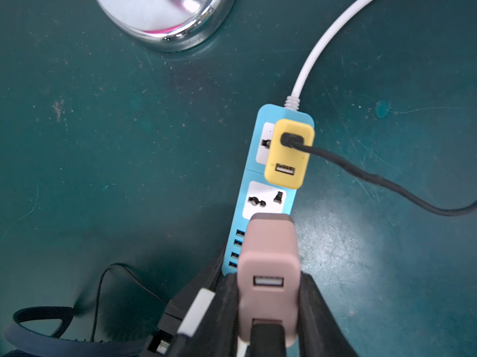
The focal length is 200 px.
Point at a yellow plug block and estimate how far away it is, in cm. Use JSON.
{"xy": [286, 166], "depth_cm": 13.1}
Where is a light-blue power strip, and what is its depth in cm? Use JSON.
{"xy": [264, 197], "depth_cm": 15.4}
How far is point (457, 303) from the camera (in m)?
0.204
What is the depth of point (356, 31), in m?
0.186
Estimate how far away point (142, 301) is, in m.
0.257
